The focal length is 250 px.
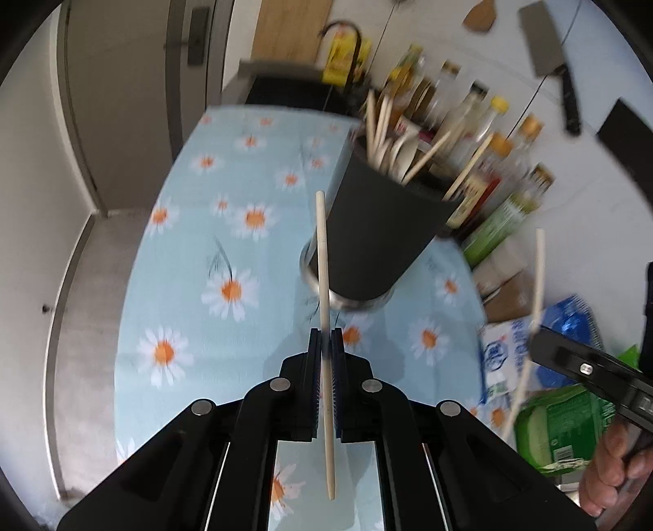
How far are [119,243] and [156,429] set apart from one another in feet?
4.972

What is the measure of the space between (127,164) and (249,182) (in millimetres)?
1237

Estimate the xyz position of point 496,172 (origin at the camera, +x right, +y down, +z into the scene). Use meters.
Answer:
(0.244, -0.146, 0.284)

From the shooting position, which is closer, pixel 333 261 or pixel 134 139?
pixel 333 261

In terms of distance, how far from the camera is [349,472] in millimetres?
183

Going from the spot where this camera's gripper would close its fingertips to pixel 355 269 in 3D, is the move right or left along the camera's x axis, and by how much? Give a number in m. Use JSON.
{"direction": "right", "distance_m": 0.025}

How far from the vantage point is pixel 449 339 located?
0.290 meters

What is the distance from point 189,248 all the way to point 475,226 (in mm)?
434

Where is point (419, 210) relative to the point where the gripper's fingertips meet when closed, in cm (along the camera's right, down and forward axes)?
(6.3, -7.8, 3.2)

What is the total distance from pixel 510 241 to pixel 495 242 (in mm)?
30

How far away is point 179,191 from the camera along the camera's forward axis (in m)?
0.310

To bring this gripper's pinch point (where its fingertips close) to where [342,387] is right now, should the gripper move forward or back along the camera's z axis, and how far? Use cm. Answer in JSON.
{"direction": "back", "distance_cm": 5.0}

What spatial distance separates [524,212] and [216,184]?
454mm

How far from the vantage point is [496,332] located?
271 millimetres

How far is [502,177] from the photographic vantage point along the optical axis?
29.3 centimetres

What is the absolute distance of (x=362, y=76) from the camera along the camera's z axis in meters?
0.751

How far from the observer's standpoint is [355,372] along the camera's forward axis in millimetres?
89

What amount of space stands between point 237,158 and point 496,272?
1.463ft

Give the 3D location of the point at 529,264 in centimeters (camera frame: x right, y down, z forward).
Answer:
(31.6, -1.5, 30.2)

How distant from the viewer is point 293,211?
1.113 feet

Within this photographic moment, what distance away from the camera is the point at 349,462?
18.8cm

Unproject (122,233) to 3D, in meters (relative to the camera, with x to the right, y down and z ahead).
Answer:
(-1.284, -0.252, 1.170)

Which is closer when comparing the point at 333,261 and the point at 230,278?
the point at 333,261

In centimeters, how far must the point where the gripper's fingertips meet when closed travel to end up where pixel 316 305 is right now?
14.2

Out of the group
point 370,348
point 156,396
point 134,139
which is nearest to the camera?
point 156,396

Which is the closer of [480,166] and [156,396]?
[156,396]

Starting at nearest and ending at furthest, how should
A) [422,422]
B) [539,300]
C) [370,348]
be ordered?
[422,422], [539,300], [370,348]
